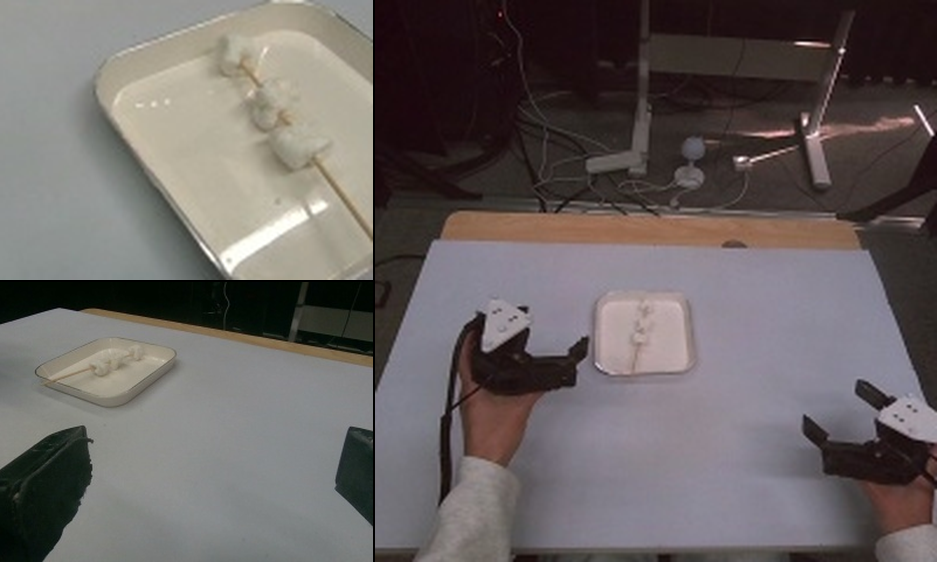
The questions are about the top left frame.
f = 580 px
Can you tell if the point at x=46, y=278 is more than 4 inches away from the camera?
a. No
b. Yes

b

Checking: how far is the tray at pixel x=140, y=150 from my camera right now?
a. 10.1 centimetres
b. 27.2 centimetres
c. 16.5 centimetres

b

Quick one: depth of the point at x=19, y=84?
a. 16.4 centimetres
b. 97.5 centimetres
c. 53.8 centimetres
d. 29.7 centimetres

d

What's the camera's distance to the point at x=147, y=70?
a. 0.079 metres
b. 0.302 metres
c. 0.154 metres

b

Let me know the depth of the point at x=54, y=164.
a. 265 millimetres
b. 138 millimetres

a

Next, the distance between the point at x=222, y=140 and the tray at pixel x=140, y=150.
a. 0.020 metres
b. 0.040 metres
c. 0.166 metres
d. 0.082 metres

b

